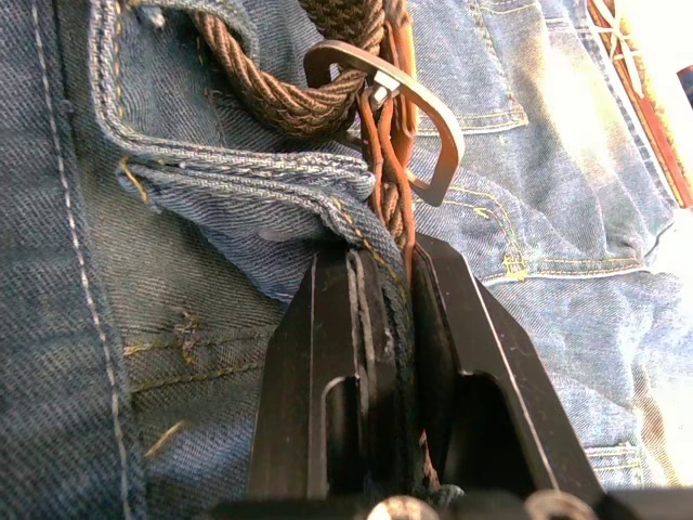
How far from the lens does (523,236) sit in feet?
0.573

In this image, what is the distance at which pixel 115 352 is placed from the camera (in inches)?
3.07

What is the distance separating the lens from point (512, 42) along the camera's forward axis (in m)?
0.242

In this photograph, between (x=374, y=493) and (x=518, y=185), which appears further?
(x=518, y=185)

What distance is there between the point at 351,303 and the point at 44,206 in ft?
0.202

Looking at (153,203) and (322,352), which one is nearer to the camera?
(322,352)

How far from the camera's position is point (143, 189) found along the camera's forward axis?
7.7 cm

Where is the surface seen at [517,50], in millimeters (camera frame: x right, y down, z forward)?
(98, -119, 242)

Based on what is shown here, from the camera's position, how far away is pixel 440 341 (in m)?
0.063

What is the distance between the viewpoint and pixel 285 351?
0.062 m

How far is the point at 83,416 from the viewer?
7.1cm

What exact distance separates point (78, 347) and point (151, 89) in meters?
0.055

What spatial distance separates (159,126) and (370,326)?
0.212ft

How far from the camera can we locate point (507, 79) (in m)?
0.226

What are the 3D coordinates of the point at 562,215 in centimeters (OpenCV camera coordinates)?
(10.5, -2.1, 20.7)

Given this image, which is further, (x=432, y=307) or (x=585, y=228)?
(x=585, y=228)

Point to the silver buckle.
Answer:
[428, 120]
